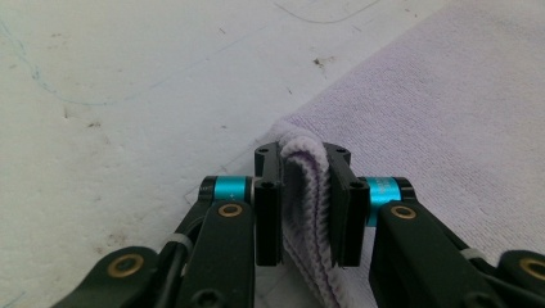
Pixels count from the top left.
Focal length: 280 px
- Pixel (453, 86) to pixel (330, 21), how far in centimetres? Roughly is fine.
- roughly 8 cm
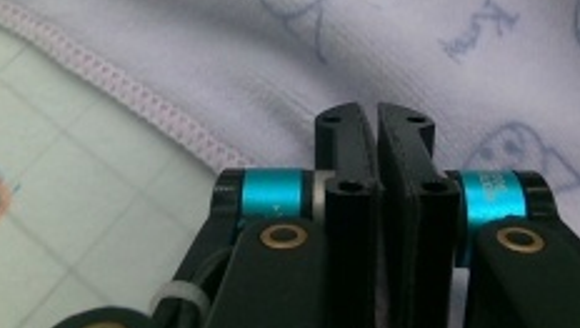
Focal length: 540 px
- Pixel (278, 301) to pixel (261, 151), how far in centimetres? Roughly is fine.
- roughly 4 cm
